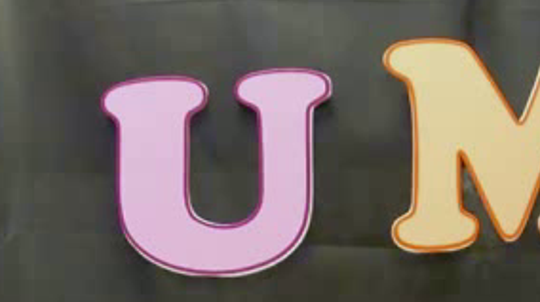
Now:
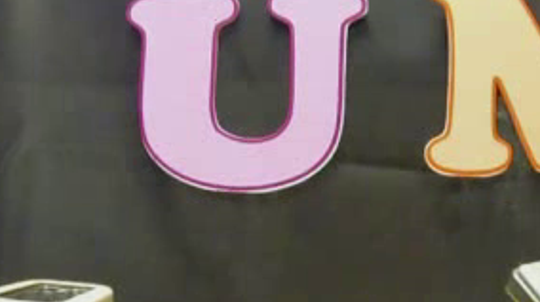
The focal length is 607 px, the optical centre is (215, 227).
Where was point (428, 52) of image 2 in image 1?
[393, 130]
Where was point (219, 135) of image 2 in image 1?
[195, 222]
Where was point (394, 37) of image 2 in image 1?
[360, 116]
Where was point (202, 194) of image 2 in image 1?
[181, 279]
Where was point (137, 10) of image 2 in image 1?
[112, 100]
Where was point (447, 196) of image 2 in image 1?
[418, 269]
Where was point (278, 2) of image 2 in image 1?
[245, 88]
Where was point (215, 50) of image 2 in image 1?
[187, 138]
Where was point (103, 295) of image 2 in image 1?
out of view
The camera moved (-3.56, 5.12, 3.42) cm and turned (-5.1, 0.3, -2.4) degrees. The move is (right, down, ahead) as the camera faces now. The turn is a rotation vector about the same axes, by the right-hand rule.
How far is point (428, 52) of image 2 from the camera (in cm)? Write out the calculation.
In image 1: (393, 130)
Lens distortion: too large to triangulate
Depth: about 72.5 cm
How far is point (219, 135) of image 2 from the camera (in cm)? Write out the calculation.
In image 1: (195, 222)
Lens distortion: too large to triangulate
Depth: about 78.4 cm
